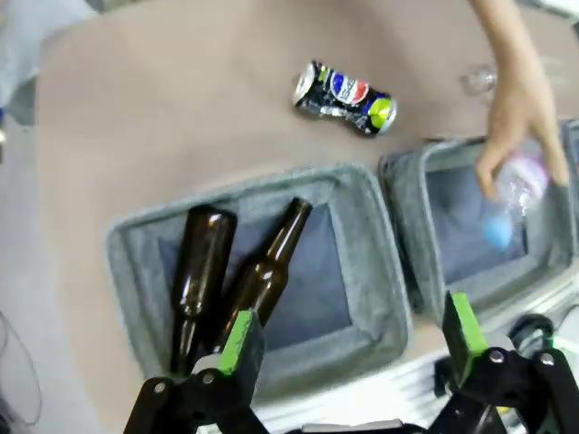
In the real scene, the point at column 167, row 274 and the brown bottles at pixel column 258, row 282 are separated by 11 centimetres, point to point.
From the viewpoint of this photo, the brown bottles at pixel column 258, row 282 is 34 centimetres away.
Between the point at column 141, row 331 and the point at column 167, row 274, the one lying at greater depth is the point at column 167, row 274.
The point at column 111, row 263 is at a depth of 29 centimetres.
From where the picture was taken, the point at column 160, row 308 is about 35 centimetres away.
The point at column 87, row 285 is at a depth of 36 centimetres.
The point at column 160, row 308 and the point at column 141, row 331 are 4 centimetres apart.
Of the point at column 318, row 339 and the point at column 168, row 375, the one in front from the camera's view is the point at column 168, row 375.
